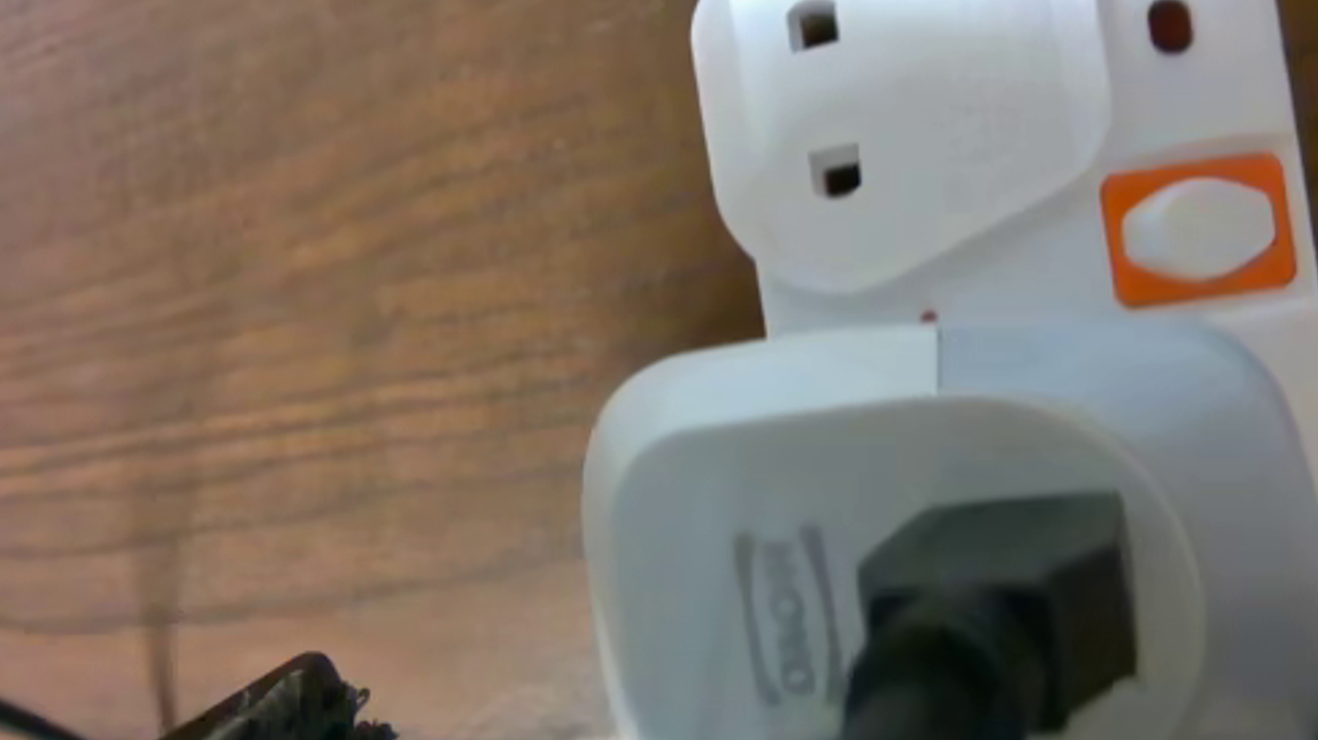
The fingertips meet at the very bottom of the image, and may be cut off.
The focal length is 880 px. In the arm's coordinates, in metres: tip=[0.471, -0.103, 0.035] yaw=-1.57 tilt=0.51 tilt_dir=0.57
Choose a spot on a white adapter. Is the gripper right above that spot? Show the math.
White adapter: pixel (773, 484)
Going straight down, the gripper lands at: (757, 703)
Offset right in the picture: about 0.006 m
Offset up in the picture: about 0.025 m
Picture right, in the arm's axes = (cos(yaw), sin(yaw)) = (cos(-1.57), sin(-1.57)) = (0.001, -1.000)
Picture up, in the arm's axes = (-sin(yaw), cos(yaw)) = (1.000, 0.001)
Move = offset right * picture right + offset up * picture up = 0.006 * (0.001, -1.000) + 0.025 * (1.000, 0.001) = (0.025, -0.006) m
New position = tip + move = (0.471, -0.103) + (0.025, -0.006) = (0.496, -0.109) m
Length of the move = sqrt(0.025^2 + (-0.006)^2) = 0.026 m
Lined up (within 0.02 m)? 0.026 >= 0.02, so no
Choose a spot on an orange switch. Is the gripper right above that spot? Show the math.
Orange switch: pixel (1200, 222)
Going straight down, the gripper lands at: (757, 703)
Offset right in the picture: about 0.047 m
Offset up in the picture: about 0.053 m
Picture right, in the arm's axes = (cos(yaw), sin(yaw)) = (cos(-1.57), sin(-1.57)) = (0.001, -1.000)
Picture up, in the arm's axes = (-sin(yaw), cos(yaw)) = (1.000, 0.001)
Move = offset right * picture right + offset up * picture up = 0.047 * (0.001, -1.000) + 0.053 * (1.000, 0.001) = (0.053, -0.047) m
New position = tip + move = (0.471, -0.103) + (0.053, -0.047) = (0.524, -0.150) m
Length of the move = sqrt(0.053^2 + (-0.047)^2) = 0.071 m
Lined up (within 0.02 m)? 0.071 >= 0.02, so no
